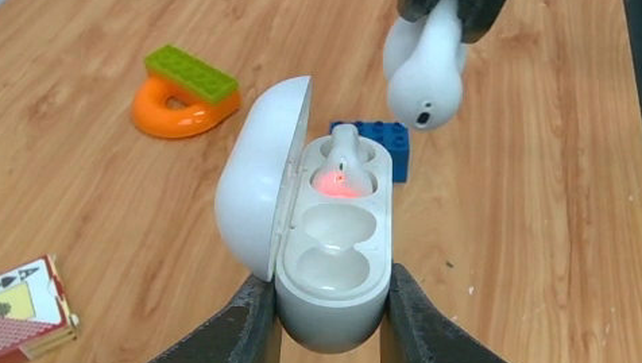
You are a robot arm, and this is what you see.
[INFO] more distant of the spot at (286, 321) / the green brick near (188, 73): the green brick near (188, 73)
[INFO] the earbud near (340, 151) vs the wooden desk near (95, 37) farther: the wooden desk
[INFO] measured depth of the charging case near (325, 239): 12 cm
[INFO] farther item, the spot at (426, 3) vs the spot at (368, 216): the spot at (368, 216)
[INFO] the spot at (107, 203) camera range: 48 cm
